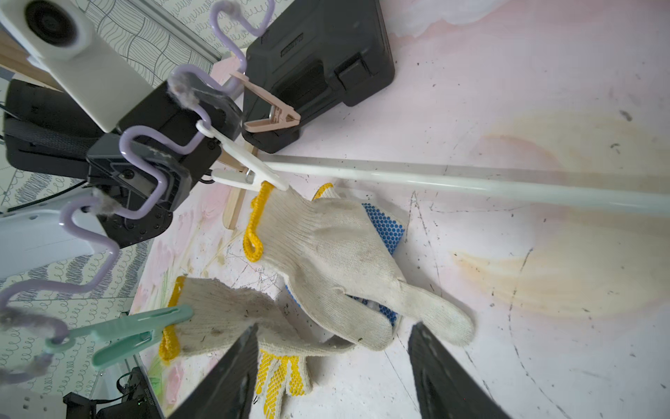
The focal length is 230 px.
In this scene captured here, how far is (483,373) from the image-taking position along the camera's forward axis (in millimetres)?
179

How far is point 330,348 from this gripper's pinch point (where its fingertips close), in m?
0.16

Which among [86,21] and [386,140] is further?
[386,140]

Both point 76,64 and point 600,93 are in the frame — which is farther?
point 600,93

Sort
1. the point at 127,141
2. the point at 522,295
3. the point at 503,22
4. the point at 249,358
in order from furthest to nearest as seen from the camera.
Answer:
the point at 503,22, the point at 522,295, the point at 127,141, the point at 249,358

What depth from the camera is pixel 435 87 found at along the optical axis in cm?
25.6

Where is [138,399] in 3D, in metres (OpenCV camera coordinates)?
(-0.363, 0.339, 0.439)

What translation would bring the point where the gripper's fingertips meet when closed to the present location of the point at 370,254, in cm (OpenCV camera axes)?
(3.4, -1.0, 11.3)

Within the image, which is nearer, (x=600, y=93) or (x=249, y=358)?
(x=249, y=358)

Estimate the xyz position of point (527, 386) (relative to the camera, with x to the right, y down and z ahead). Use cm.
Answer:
(13.6, 11.8, 16.3)

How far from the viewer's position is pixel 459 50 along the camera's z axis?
9.83 inches

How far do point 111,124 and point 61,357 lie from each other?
2.427 ft

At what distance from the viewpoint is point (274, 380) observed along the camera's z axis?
0.27m

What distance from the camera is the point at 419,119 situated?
25.9 cm

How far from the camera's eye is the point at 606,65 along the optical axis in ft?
0.59

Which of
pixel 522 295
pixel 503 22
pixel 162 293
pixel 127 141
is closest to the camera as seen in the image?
pixel 127 141

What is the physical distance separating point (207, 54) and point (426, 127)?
2.323ft

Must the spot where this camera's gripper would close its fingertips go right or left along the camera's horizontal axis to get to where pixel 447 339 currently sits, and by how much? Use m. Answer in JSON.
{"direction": "right", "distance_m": 0.096}

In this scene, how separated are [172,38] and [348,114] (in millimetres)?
618

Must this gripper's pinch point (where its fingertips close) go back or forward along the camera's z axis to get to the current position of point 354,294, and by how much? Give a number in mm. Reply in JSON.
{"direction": "forward", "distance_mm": 120}

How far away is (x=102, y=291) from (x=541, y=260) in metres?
0.88

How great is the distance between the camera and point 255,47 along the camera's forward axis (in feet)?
1.29

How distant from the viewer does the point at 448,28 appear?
0.26 m

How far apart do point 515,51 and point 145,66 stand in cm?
77.4

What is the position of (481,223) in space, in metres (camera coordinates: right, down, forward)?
(0.129, 0.015, 0.202)

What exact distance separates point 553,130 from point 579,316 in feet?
0.43

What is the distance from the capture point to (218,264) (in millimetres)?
422
